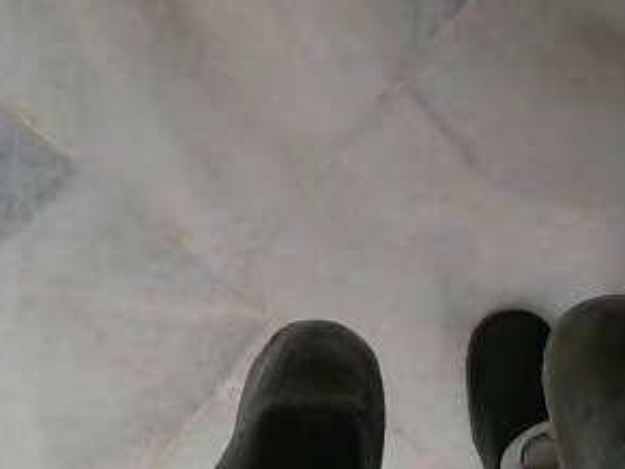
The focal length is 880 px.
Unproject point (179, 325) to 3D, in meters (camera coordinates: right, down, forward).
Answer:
(-0.099, 0.069, 0.668)

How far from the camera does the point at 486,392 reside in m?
0.59

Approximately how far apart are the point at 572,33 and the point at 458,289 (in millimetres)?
199

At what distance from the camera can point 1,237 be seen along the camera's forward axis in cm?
69.2

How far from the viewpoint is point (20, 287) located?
2.262ft

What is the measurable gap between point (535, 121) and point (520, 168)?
0.04 meters

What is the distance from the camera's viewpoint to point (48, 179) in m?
0.69

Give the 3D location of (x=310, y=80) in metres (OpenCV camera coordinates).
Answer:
(0.000, -0.111, 0.653)

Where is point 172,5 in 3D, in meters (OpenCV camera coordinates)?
(-0.100, -0.166, 0.671)

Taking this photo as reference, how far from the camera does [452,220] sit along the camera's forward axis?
636 mm

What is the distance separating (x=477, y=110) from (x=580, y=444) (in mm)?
569

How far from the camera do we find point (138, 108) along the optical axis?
67.4cm

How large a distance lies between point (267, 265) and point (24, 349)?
0.20m

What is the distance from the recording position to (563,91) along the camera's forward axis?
24.54 inches

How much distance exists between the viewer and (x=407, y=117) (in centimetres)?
64.2

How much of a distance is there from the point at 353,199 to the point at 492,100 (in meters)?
0.12

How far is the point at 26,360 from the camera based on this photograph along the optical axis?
689 millimetres

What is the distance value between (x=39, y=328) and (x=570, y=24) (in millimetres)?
452
